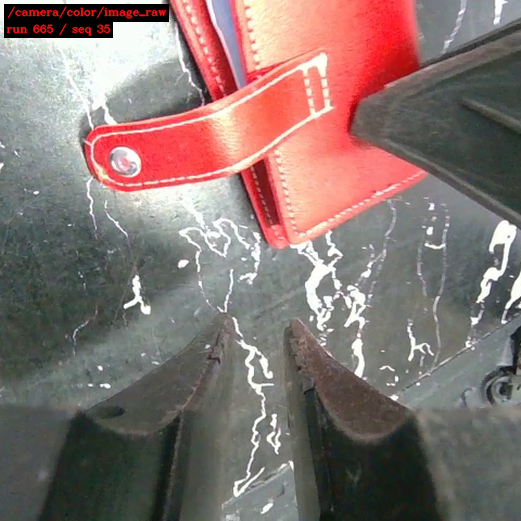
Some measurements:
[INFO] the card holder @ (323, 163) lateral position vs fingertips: Right 1 inch.
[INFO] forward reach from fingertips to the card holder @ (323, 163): 2 inches.
